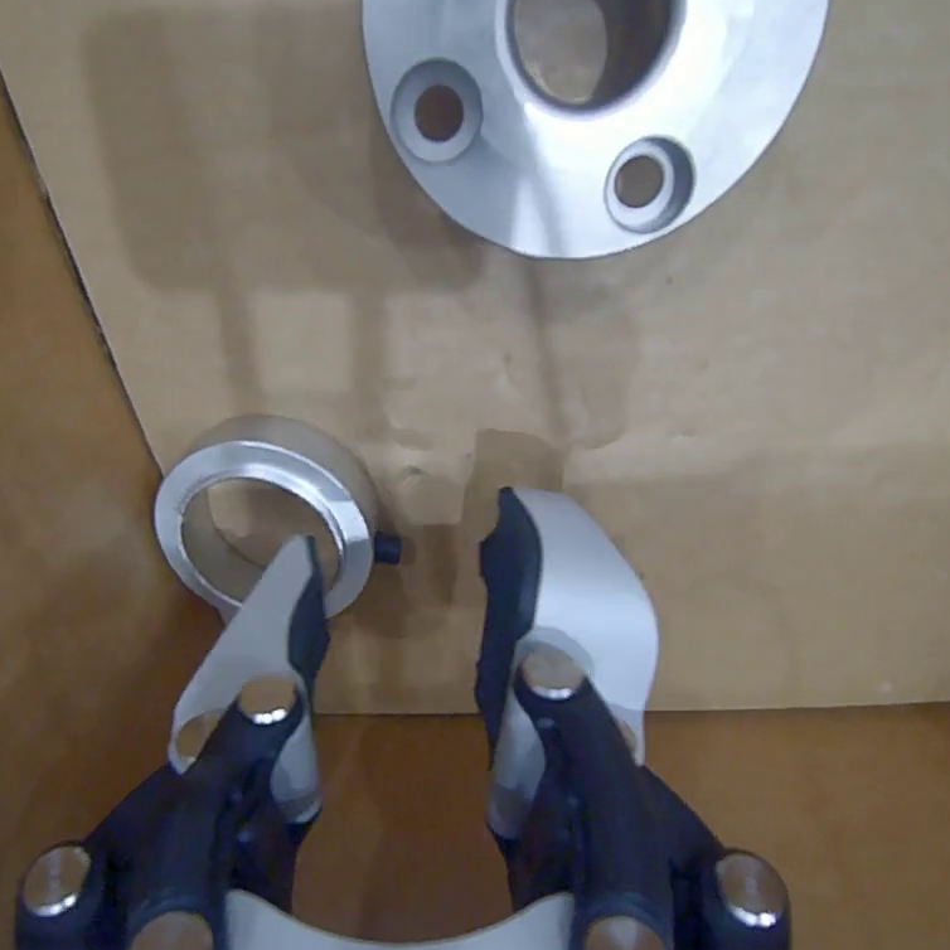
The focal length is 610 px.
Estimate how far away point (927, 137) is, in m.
0.085
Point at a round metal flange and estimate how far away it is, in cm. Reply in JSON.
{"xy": [733, 68], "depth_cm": 6.8}
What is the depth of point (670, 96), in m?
0.070
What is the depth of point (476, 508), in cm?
13.5
